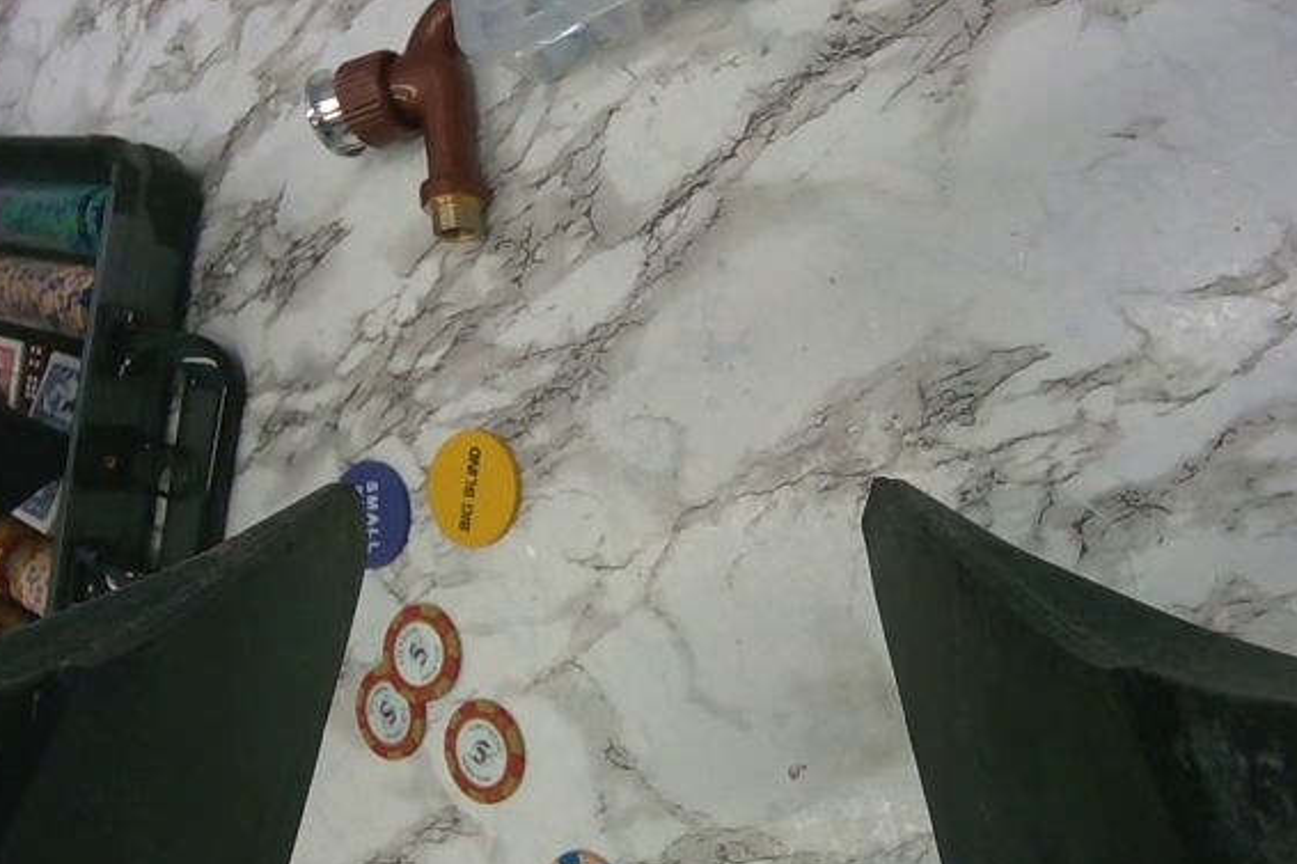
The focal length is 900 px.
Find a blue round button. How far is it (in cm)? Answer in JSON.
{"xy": [376, 482], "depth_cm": 39.7}
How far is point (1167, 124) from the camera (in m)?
0.249
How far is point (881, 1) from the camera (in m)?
0.295
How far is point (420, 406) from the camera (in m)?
0.389
